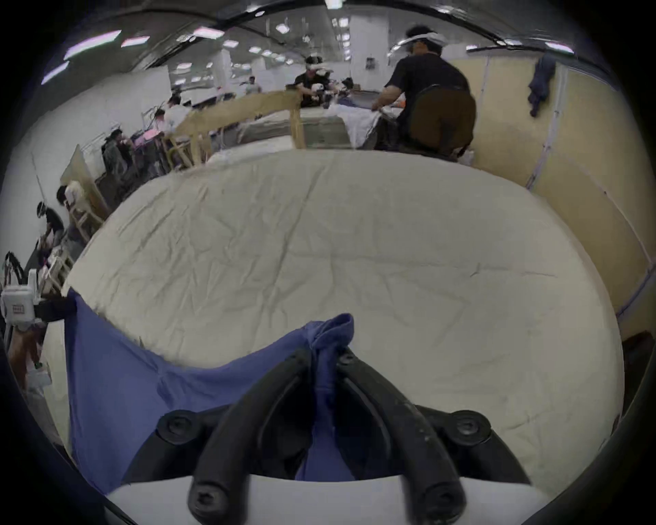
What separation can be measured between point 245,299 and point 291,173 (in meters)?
0.372

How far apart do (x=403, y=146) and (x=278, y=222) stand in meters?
1.048

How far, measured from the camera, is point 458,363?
166 mm

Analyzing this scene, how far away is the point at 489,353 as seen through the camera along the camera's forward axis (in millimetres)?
165

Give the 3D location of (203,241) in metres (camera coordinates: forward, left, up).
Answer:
(0.314, 0.235, 0.040)

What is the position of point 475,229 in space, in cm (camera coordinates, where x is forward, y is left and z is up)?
(31.0, -29.3, 6.7)

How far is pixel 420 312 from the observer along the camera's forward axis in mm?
212

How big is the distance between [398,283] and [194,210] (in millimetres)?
476

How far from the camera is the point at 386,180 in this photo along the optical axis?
43.1 centimetres

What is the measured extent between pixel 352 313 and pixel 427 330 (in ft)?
0.300

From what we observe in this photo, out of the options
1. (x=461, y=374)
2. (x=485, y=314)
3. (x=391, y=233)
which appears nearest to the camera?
(x=461, y=374)

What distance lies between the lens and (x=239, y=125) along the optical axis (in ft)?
4.267

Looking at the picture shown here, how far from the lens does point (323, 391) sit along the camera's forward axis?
0.080 m

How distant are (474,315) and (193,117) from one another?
3.061 feet

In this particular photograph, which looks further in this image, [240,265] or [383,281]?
[240,265]

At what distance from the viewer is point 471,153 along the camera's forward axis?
1.229m

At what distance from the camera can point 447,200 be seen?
0.378 m

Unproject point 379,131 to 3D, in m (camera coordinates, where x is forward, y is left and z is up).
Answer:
(1.201, -0.377, 0.977)

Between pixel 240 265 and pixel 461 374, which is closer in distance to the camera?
pixel 461 374

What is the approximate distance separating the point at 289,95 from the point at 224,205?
54.0cm

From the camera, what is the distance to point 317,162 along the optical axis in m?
0.522

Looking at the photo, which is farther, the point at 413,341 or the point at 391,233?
the point at 391,233

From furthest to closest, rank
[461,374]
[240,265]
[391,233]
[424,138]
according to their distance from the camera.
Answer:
1. [424,138]
2. [391,233]
3. [240,265]
4. [461,374]
